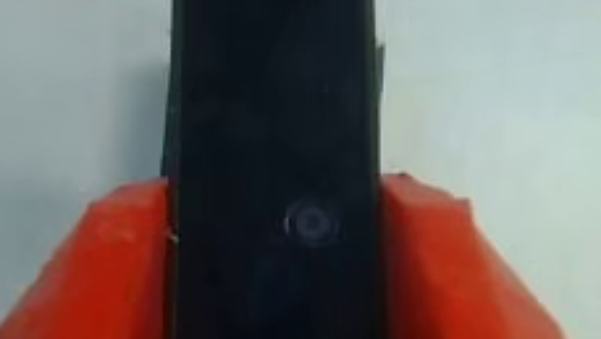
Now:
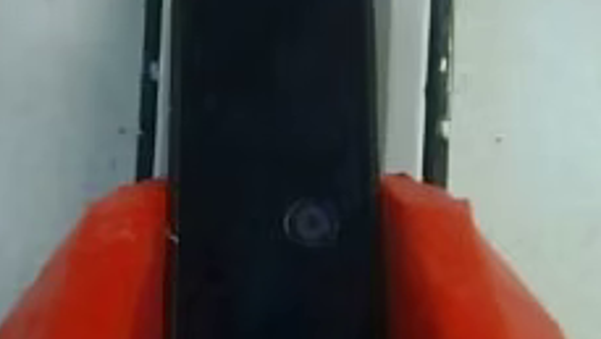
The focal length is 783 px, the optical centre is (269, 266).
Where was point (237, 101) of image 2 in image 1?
moved
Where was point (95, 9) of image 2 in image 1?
[123, 106]
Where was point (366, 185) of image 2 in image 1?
on the gripper
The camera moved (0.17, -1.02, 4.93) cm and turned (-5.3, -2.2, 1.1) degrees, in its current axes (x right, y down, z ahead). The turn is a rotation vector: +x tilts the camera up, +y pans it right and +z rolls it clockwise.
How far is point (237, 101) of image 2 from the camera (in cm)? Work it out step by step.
Match in image 1: it moved, so can't triangulate
Depth by eye: about 11.0 cm
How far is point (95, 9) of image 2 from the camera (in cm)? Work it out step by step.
Match in image 1: (123, 106)
Lens distortion: small
Without the rotation = (123, 106) rotated by (5.3, 2.2, -1.1) degrees = (147, 33)
Parallax in x = 147 - 95 = 52 px
Pixels from centre = 147 - 269 = -122 px
Depth = (focal length * move right - pixels from centre * move ahead) / parallax = (783 * 0.17 - (-122) * 4.93) / 52 = (133.11 - (-601.46)) / 52 = 734.57 / 52 = 14.1 cm
